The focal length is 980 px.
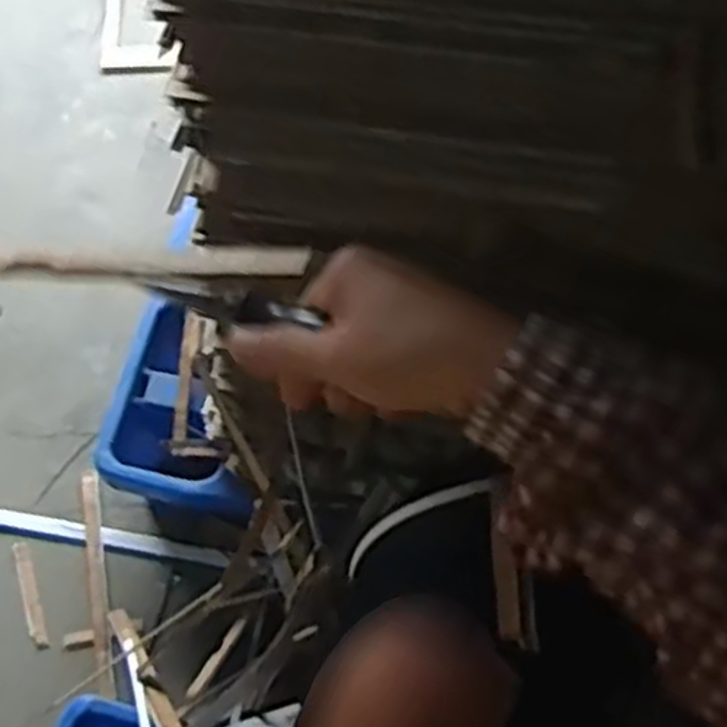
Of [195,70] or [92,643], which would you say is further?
[92,643]

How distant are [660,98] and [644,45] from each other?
30 mm

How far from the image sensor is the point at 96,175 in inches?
50.47

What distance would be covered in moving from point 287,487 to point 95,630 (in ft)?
1.087

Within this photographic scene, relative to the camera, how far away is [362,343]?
1.215ft

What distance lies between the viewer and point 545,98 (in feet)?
1.788

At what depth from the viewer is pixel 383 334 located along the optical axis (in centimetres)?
36.8

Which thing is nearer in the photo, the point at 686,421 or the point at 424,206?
the point at 686,421

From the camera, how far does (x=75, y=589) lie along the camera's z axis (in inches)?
39.80

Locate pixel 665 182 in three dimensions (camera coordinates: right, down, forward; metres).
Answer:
(0.175, -0.106, 0.593)

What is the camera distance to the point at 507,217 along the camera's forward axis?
0.643 metres

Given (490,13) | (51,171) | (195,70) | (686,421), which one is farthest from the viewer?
(51,171)

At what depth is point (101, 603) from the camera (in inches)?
39.39

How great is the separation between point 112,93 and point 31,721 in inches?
32.88

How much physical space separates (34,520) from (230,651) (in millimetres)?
291

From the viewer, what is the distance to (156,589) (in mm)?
1017

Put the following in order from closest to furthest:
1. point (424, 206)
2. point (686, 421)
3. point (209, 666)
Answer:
point (686, 421) → point (424, 206) → point (209, 666)

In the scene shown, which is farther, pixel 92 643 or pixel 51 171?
pixel 51 171

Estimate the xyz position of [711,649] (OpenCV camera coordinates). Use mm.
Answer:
(114, 94, 336)

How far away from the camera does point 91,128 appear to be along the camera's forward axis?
1.309 metres

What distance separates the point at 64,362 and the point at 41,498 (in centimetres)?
17.6

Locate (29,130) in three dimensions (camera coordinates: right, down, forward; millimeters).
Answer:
(-459, -321, 1314)
